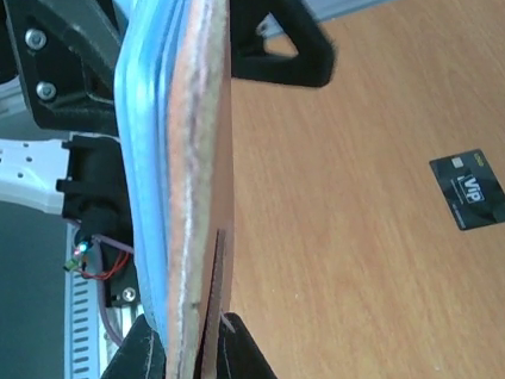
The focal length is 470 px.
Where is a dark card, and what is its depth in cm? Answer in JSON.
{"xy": [478, 202], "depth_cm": 46.9}
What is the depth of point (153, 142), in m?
0.07
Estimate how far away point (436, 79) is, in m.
0.55
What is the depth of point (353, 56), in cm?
60.7
